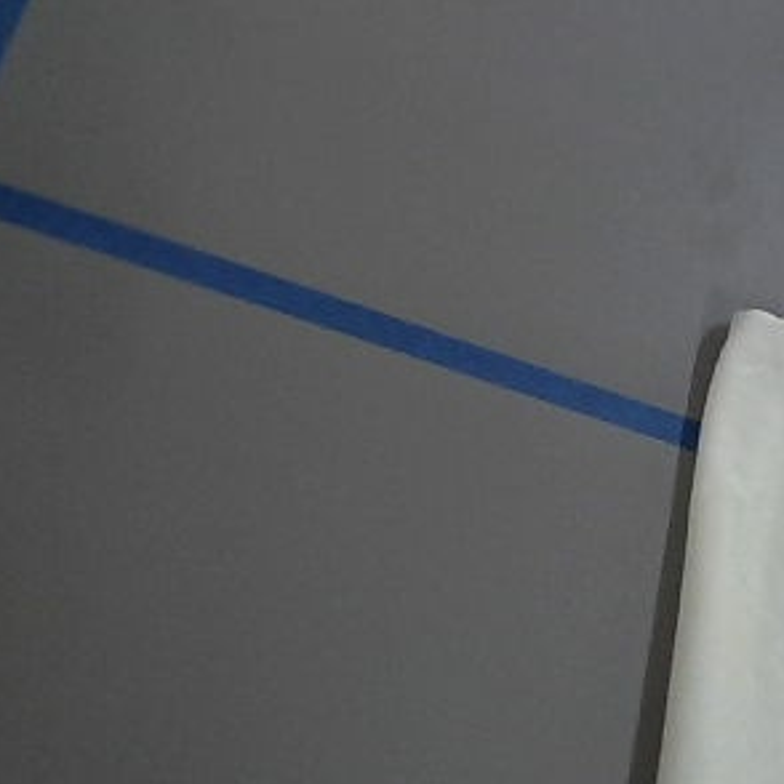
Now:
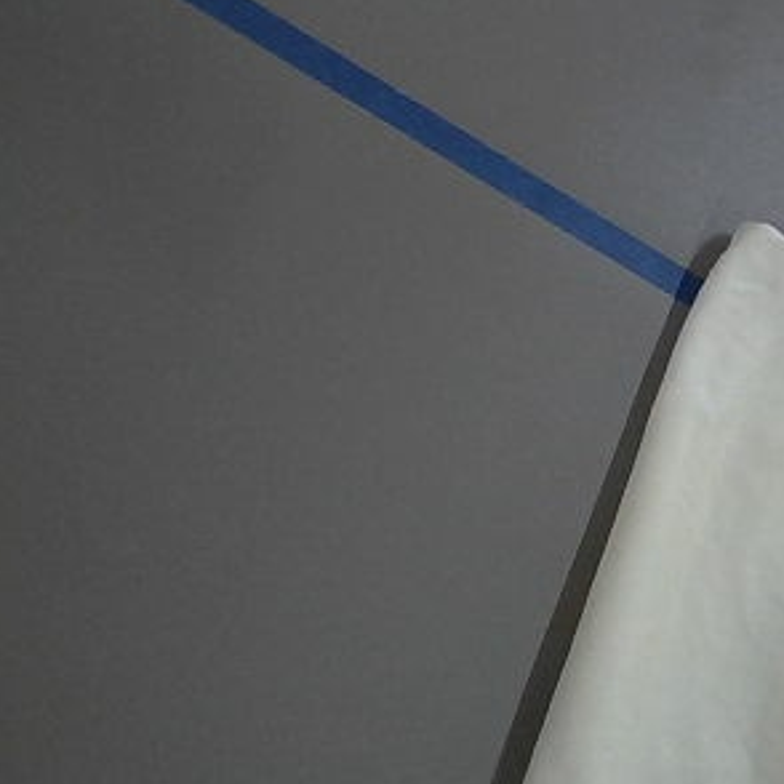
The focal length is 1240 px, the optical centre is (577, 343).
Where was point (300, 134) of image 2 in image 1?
[361, 398]
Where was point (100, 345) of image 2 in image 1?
[221, 637]
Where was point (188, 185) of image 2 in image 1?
[271, 470]
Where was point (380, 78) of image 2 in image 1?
[423, 328]
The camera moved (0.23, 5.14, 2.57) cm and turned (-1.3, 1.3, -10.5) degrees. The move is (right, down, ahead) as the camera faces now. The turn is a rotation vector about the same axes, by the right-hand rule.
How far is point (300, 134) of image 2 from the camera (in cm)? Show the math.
Match in image 1: (361, 398)
Lens distortion: small
Corrected for the turn = (361, 398) rotated by (1.3, -1.3, 10.5) degrees = (328, 327)
Disparity in y = 327 - 134 = 193 px
Pixels from centre = 327 - 343 = -16 px
Depth = (focal length * move down - pixels from centre * move ahead) / disparity = (1240 * 5.14 - (-16) * 2.57) / 193 = (6373.6 - (-41.12)) / 193 = 6414.72 / 193 = 33.2 cm
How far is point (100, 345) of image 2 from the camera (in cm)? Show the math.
Match in image 1: (221, 637)
Lens distortion: small
Corrected for the turn = (221, 637) rotated by (1.3, -1.3, 10.5) degrees = (147, 537)
Disparity in y = 537 - 345 = 192 px
Pixels from centre = 537 - 343 = 194 px
Depth = (focal length * move down - pixels from centre * move ahead) / disparity = (1240 * 5.14 - 194 * 2.57) / 192 = (6373.6 - 498.58) / 192 = 5875.02 / 192 = 30.6 cm
